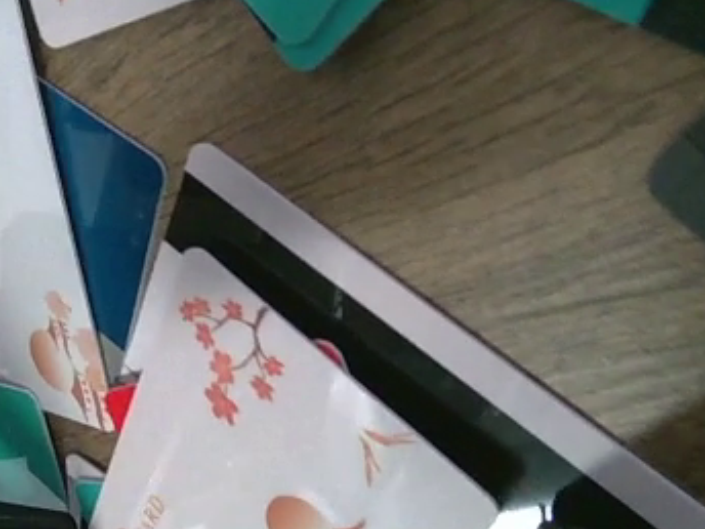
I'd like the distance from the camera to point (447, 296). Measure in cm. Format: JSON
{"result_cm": 9.5}
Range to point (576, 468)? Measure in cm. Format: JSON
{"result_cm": 9.3}
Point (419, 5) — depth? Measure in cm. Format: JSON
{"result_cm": 8.5}
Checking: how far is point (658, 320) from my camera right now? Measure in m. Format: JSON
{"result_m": 0.084}
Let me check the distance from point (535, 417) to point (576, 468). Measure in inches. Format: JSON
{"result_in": 0.3}
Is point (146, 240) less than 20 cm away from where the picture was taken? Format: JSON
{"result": true}
